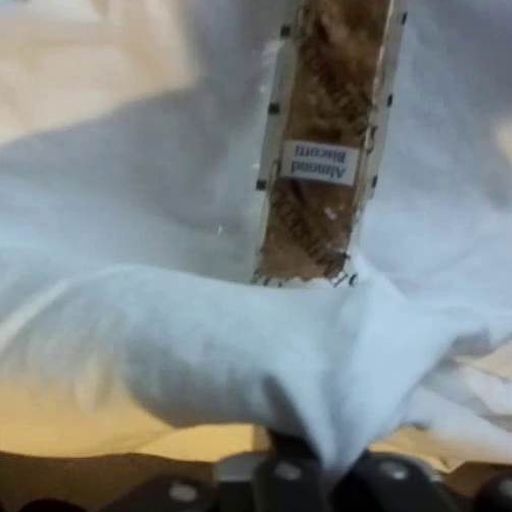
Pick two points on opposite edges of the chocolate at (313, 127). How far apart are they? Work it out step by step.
Physical size ≈ 3.6 cm
Opposite edges: (267, 119), (377, 139)
Apparent size = √((377 − 267)² + (139 − 119)²) = 112 px
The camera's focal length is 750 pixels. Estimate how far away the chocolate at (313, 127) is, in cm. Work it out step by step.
Depth = focal length × physical size ÷ apparent size = 750 × 3.6 ÷ 112 = 24.1 cm
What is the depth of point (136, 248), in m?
0.27
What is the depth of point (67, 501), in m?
0.33
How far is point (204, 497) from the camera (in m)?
0.12
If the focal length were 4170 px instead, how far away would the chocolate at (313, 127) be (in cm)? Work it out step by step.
Depth = focal length × physical size ÷ apparent size = 4170 × 3.6 ÷ 112 = 134.0 cm
